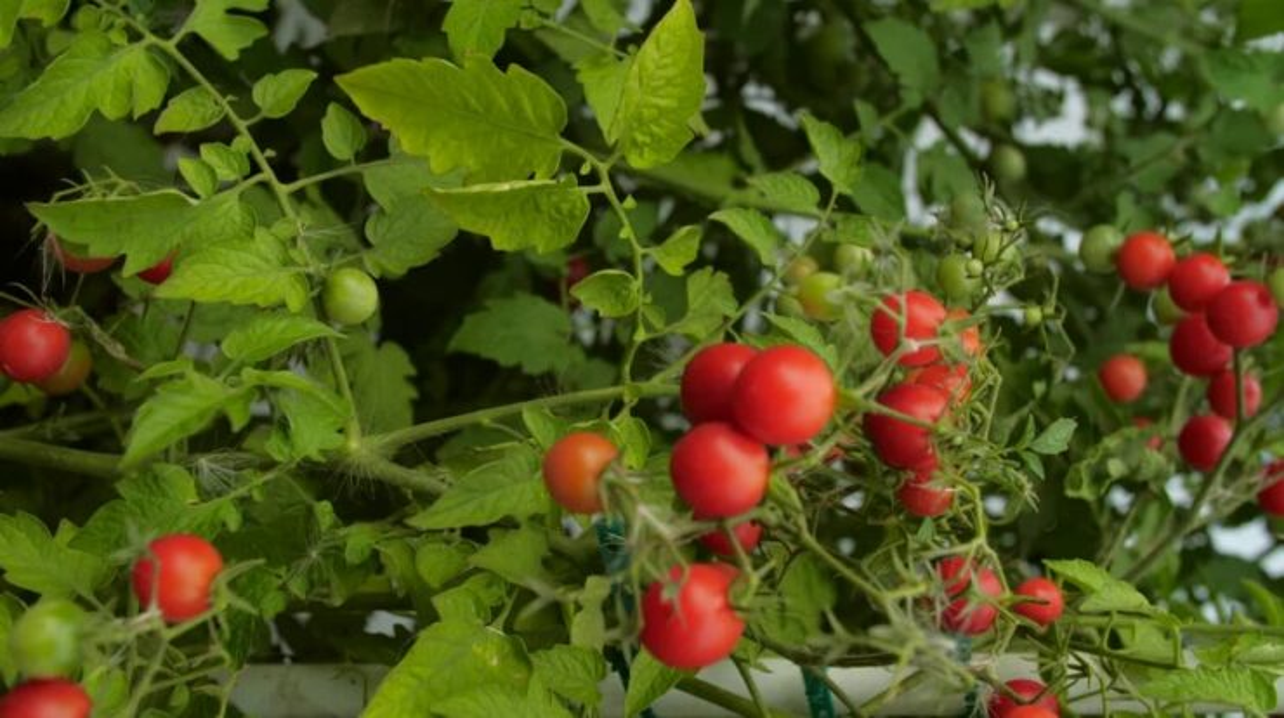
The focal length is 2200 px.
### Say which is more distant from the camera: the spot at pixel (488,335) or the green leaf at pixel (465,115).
spot at pixel (488,335)

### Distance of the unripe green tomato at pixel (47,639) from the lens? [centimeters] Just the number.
56.8

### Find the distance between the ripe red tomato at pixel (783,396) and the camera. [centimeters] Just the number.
54.6

